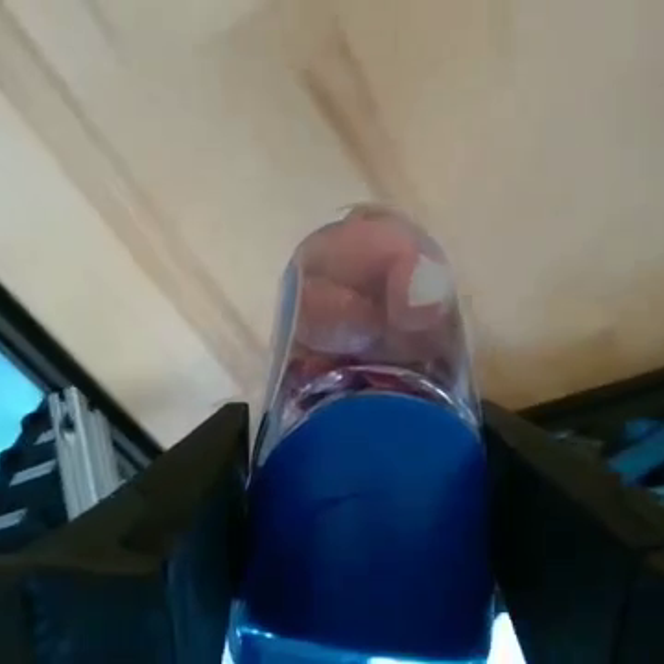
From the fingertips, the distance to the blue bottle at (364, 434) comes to 2.9 centimeters.
